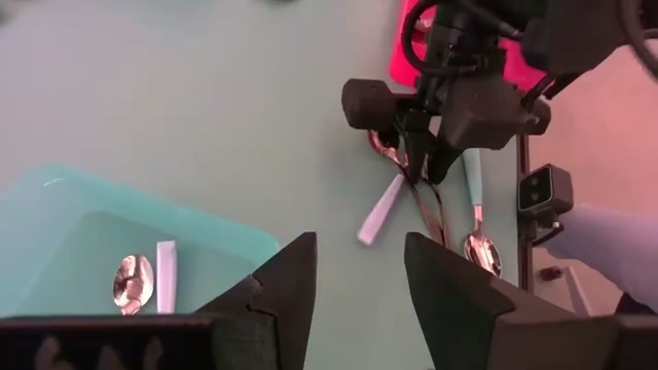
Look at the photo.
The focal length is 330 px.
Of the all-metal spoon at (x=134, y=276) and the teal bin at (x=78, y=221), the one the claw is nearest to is the all-metal spoon.
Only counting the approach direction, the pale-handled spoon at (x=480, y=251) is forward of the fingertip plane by 19 cm.
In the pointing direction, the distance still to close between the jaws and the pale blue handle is 25 cm.
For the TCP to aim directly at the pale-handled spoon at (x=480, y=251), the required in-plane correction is 14 cm right and 12 cm down.
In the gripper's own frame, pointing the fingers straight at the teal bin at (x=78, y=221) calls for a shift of 22 cm left and 7 cm down.
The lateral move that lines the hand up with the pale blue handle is 14 cm right.
